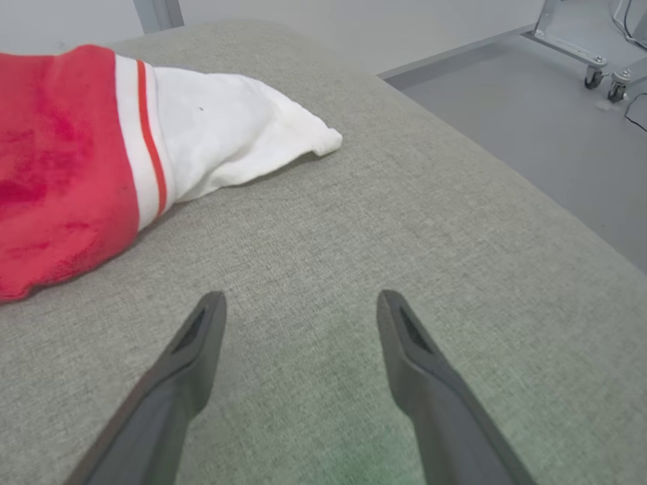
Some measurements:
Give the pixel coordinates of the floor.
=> column 565, row 117
